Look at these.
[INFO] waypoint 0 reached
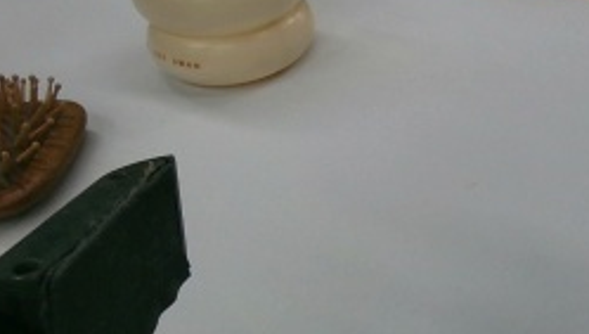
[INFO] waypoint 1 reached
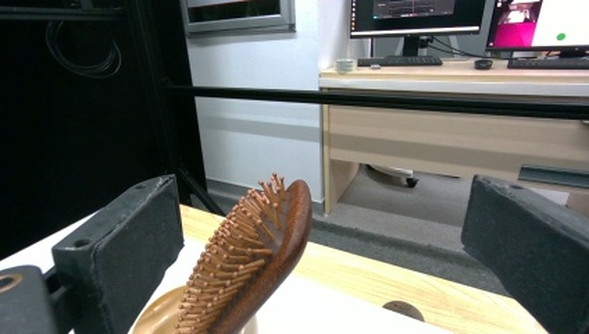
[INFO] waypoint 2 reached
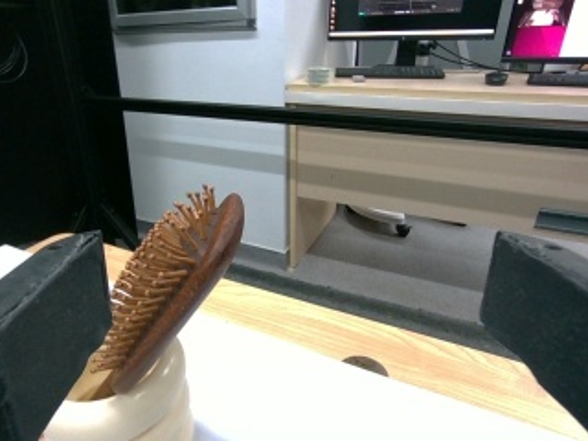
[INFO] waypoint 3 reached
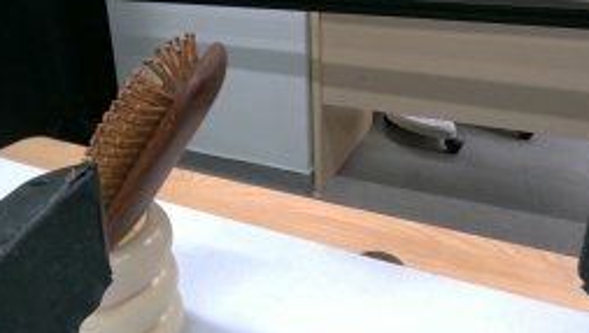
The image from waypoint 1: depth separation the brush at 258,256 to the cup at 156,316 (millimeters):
81
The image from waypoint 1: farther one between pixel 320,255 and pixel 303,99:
pixel 303,99
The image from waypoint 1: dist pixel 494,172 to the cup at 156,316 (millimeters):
1311
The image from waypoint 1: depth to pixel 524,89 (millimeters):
972
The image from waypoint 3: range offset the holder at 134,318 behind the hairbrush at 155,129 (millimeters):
60
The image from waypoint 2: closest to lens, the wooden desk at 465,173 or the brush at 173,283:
brush
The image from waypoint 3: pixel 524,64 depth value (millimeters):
1274
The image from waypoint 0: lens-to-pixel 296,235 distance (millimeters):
215
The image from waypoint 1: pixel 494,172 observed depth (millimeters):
1183
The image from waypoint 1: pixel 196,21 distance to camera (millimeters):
1479
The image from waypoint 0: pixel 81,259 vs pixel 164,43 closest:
pixel 81,259
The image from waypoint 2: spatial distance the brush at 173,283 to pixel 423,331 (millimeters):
1307
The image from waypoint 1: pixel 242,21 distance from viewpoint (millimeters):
1363
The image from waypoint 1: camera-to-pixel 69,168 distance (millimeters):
1258
